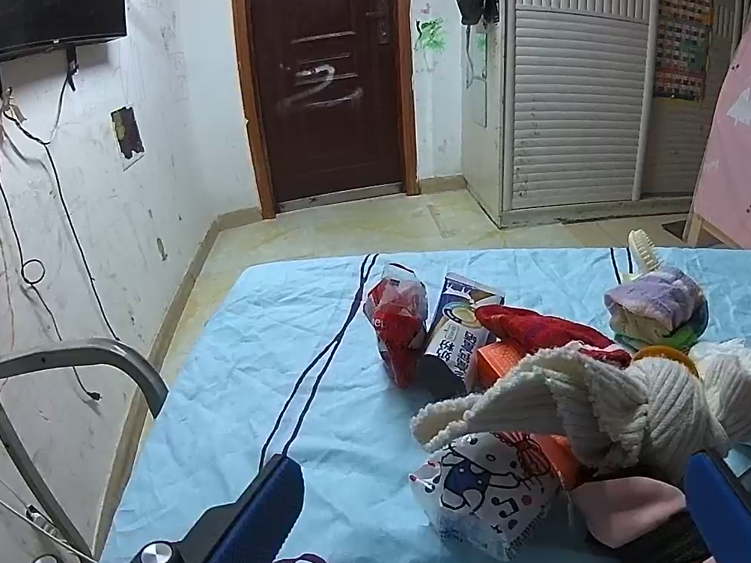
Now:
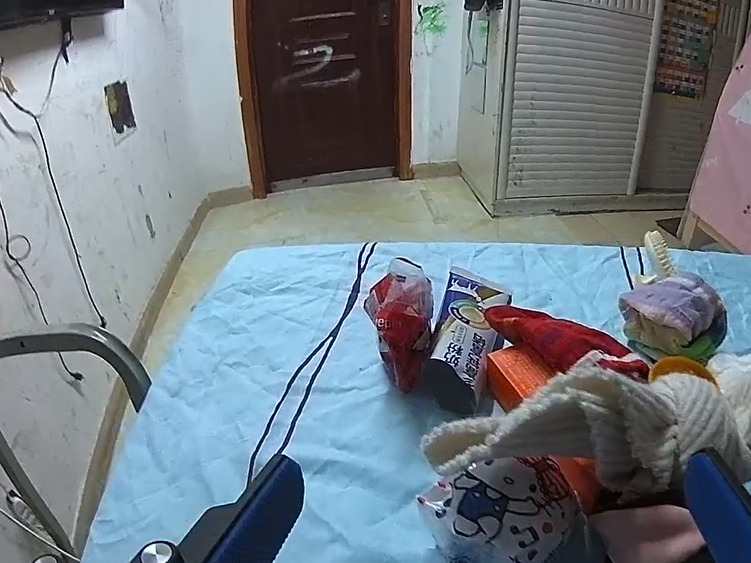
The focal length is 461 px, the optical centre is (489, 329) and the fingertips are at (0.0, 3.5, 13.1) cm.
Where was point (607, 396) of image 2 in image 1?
[572, 373]
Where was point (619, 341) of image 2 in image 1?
[605, 334]
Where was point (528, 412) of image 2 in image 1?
[499, 389]
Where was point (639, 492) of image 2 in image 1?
[612, 467]
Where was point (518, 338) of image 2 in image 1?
[505, 333]
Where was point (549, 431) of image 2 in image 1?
[522, 407]
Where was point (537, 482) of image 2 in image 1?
[518, 459]
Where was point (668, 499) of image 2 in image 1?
[638, 472]
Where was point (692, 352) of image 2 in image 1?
[674, 342]
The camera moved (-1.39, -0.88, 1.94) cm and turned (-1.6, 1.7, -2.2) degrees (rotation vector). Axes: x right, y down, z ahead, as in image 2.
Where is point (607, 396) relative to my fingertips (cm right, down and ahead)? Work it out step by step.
In image 1: (572, 373)
Lens distortion: small
Corrected for the turn = (572, 373) rotated by (1.6, -1.7, 2.2) degrees = (556, 363)
Parallax in x = 556 - 607 = -51 px
Pixels from centre = 556 - 489 = 67 px
Depth = (focal length · move right - pixels from centre · move ahead) / parallax = (461 · (-1.39) - 67 · 1.94) / (-51) = (-640.79 - 129.98) / (-51) = -770.77 / (-51) = 15.1 cm
Right of the camera ≈ 4.0 cm
Down from the camera ≈ 2.3 cm
Offset = (right, down, depth) - fingertips = (4.0, 2.3, 15.1) - (0.0, 3.5, 13.1) = (4.0, -1.2, 2.0) cm
Between the fingers? no
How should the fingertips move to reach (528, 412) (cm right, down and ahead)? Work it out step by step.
In image 1: (499, 389)
Lens distortion: small
Corrected for the turn = (499, 389) rotated by (1.6, -1.7, 2.2) degrees = (483, 376)
Parallax in x = 483 - 528 = -45 px
Pixels from centre = 483 - 489 = -6 px
Depth = (focal length · move right - pixels from centre · move ahead) / parallax = (461 · (-1.39) - (-6) · 1.94) / (-45) = (-640.79 - (-11.64)) / (-45) = -629.15 / (-45) = 14.0 cm
Right of the camera = (x - centre x) · depth / focal length = (528 - 489) · 14.0 / 461 = 1.2 cm
Down from the camera = (y - centre y) · depth / focal length = (412 - 329) · 14.0 / 461 = 2.5 cm
Offset = (right, down, depth) - fingertips = (1.2, 2.5, 14.0) - (0.0, 3.5, 13.1) = (1.2, -1.0, 0.9) cm
Between the fingers? maybe
